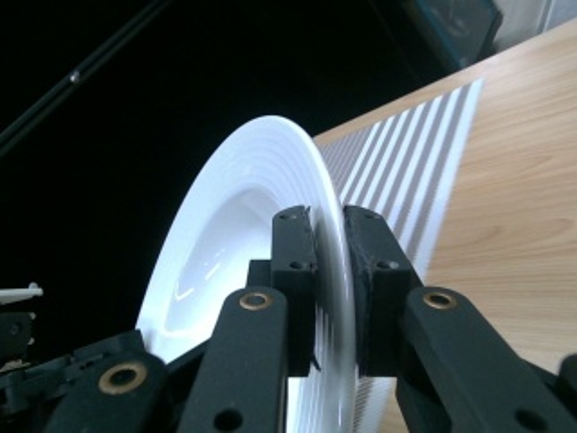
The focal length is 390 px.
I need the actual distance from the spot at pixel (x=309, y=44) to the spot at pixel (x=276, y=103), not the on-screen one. About 218 mm, straight-line.
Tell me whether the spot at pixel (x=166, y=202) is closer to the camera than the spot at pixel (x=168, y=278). No
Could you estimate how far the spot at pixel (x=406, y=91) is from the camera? Close to 1400 mm.
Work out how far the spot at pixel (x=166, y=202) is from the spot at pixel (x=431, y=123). Approximately 886 mm.
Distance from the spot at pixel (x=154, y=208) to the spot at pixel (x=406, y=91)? Just about 955 mm.
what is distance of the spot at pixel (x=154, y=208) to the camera Estimated at 1123 mm.
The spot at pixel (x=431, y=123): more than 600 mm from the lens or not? No
